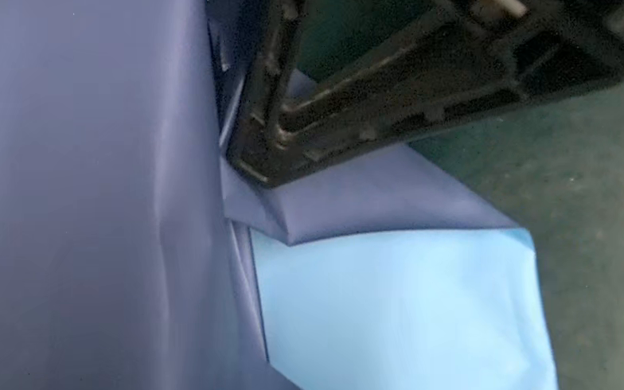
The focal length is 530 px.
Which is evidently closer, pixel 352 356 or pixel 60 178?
pixel 60 178

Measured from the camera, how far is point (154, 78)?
12.0 cm

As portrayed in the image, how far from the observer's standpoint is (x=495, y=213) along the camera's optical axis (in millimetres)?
160

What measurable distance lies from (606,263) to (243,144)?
0.309 feet

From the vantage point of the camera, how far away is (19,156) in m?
0.13

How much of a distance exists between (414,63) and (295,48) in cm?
2.8

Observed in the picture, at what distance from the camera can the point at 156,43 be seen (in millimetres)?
121

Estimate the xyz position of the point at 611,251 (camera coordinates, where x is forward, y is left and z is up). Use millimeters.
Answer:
(164, -69, -12)

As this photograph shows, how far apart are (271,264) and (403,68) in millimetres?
63

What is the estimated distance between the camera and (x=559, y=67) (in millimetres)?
109

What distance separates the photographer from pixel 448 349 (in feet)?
0.51

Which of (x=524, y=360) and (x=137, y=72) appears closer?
(x=137, y=72)

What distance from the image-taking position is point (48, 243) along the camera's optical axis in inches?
4.89

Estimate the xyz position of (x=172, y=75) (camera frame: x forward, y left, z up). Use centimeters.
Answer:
(11.9, 3.2, 2.6)

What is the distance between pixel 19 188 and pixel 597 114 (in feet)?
0.50

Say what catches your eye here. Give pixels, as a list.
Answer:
- gift box (224, 17)

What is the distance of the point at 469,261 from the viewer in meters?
0.16
